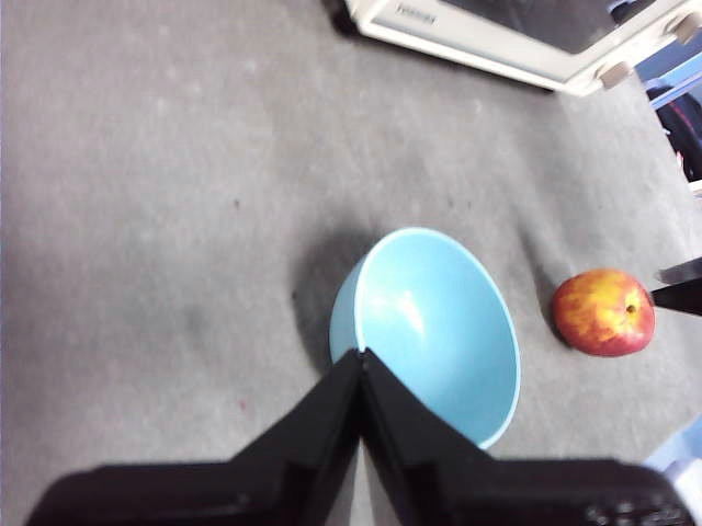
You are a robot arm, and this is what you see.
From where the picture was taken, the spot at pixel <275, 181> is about 30.5 cm away.
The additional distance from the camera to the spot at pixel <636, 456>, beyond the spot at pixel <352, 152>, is 8.3 cm.
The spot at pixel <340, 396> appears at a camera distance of 10.1 cm.
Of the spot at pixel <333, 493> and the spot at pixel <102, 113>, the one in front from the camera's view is the spot at pixel <333, 493>.
